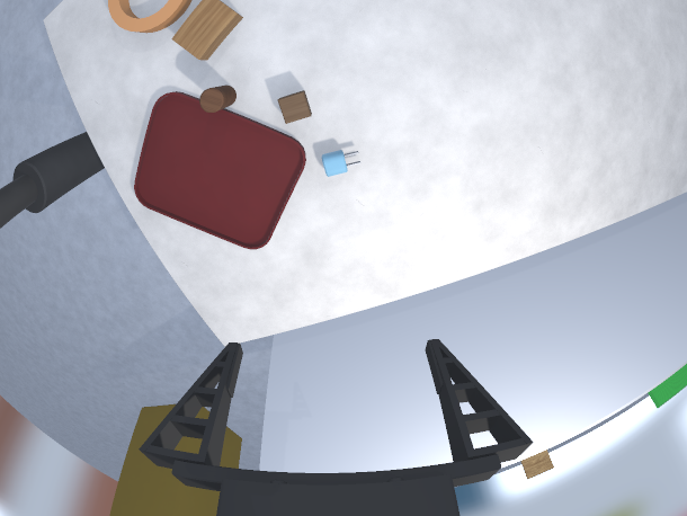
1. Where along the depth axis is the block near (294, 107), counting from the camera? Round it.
31 cm.
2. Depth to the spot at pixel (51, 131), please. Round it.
80 cm.
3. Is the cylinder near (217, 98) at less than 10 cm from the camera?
No.
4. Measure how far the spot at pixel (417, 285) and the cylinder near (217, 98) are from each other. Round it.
38 cm.
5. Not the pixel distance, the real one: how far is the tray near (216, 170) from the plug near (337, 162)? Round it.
15 cm.
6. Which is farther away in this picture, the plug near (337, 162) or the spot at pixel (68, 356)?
The spot at pixel (68, 356).
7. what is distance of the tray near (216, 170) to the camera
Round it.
37 cm.
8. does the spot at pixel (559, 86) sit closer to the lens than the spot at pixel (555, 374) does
Yes.
